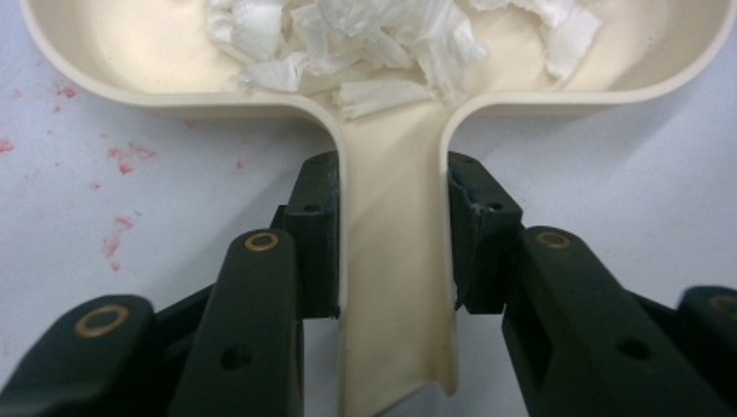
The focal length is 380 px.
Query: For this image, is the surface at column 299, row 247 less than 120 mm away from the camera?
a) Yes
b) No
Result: a
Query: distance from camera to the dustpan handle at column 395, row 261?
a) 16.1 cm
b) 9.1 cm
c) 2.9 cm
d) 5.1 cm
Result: b
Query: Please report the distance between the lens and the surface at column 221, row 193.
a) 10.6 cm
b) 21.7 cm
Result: a
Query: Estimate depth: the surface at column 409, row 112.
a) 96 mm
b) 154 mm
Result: a
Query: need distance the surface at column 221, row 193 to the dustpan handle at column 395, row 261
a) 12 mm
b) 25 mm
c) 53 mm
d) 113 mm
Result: c
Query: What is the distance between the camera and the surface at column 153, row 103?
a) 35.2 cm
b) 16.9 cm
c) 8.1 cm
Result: c
